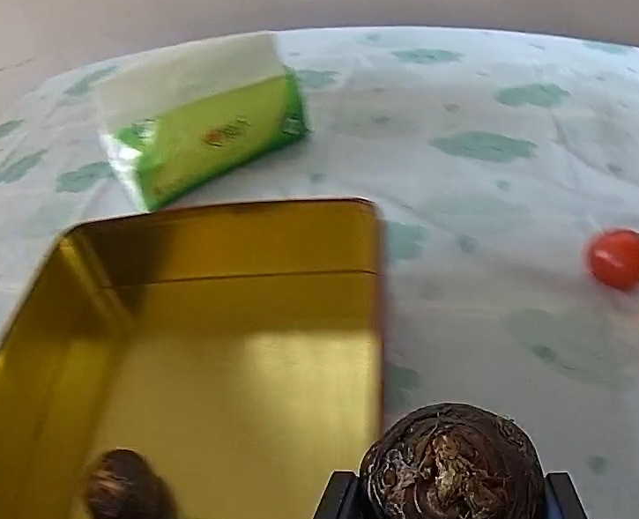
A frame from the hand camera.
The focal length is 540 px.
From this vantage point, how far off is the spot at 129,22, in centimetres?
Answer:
Roughly 85.8 centimetres.
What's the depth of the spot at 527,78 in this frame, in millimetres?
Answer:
Roughly 445 millimetres.
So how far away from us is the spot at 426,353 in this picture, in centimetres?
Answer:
Roughly 23.9 centimetres.
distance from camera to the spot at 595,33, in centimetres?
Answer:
Roughly 69.7 centimetres.
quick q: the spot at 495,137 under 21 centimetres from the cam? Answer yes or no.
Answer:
No.
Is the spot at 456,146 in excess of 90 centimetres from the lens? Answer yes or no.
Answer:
No.
